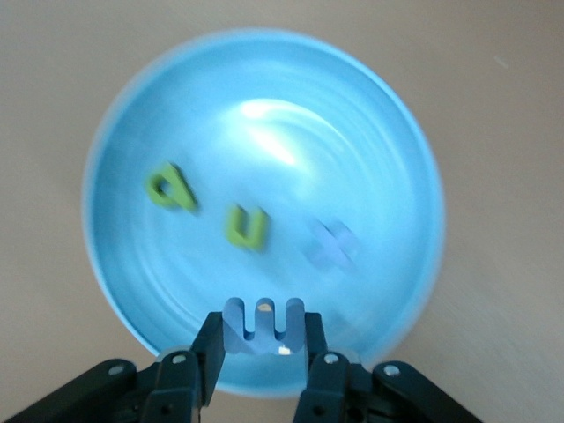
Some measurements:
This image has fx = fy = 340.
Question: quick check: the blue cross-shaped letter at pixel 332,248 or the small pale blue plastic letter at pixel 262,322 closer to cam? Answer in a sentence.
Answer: That would be the small pale blue plastic letter.

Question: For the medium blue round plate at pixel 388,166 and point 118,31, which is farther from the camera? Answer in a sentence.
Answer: Point 118,31 lies farther out.

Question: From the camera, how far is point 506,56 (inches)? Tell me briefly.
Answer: 7.3 inches.

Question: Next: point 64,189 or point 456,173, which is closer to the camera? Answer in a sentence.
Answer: The nearer one is point 456,173.

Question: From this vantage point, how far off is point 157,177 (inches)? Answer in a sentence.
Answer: Its depth is about 8.2 inches.

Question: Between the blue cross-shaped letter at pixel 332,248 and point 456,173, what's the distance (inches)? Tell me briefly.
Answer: Best guess: 3.3 inches.

